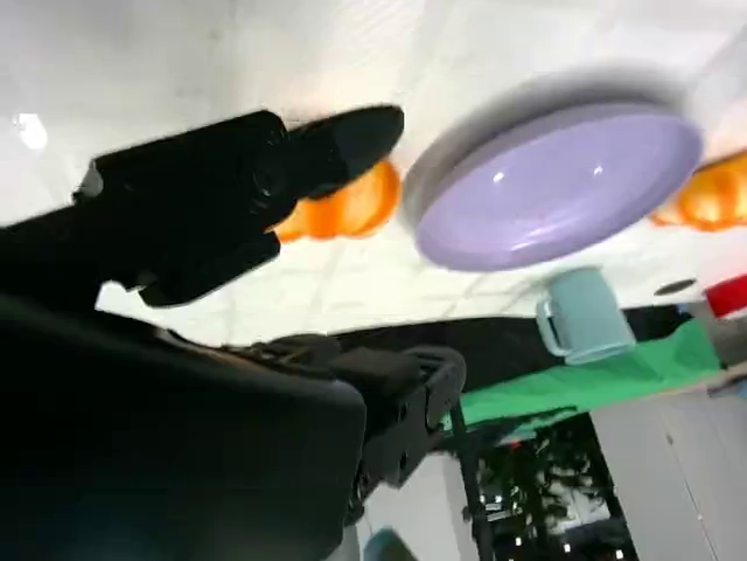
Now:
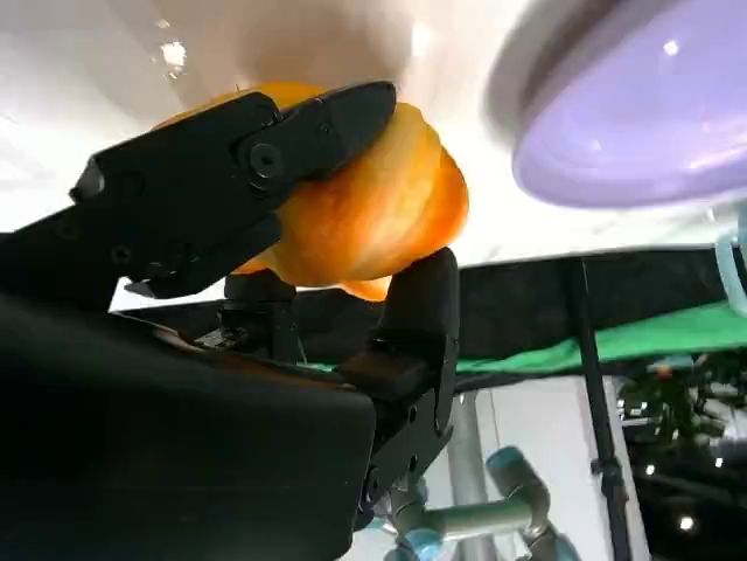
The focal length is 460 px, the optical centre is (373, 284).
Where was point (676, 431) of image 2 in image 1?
[529, 516]
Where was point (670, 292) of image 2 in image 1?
[513, 362]
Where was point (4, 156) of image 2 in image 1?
[62, 194]
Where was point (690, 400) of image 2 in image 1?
[538, 483]
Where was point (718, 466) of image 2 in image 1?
[567, 551]
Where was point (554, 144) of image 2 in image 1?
[437, 224]
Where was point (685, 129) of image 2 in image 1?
[508, 223]
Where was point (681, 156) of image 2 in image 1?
[508, 240]
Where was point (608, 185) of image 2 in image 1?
[468, 255]
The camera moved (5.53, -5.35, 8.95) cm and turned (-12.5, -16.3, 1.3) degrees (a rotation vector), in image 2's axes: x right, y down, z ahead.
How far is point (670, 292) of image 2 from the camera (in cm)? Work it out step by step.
In image 1: (513, 362)
Lens distortion: small
Corrected for the turn = (513, 362) rotated by (12.5, 16.3, -1.3) degrees = (672, 259)
Shift in y = 259 − 292 = -33 px
Pixels from centre = 259 − 284 = -25 px
Depth = (focal length × move down − pixels from centre × move ahead) ÷ shift = (460 × (-5.35) − (-25) × 8.95) ÷ (-33) = (-2461 − (-223.75)) ÷ (-33) = -2237.25 ÷ (-33) = 67.8 cm
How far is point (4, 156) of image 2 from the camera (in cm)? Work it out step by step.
In image 1: (62, 194)
Lens distortion: small
Corrected for the turn = (62, 194) rotated by (12.5, 16.3, -1.3) degrees = (211, 109)
Shift in x = 211 − 4 = 207 px
Pixels from centre = 211 − 373 = -162 px
Depth = (focal length × move right − pixels from centre × move ahead) ÷ shift = (460 × 5.53 − (-162) × 8.95) ÷ 207 = (2543.8 − (-1449.9)) ÷ 207 = 3993.7 ÷ 207 = 19.3 cm
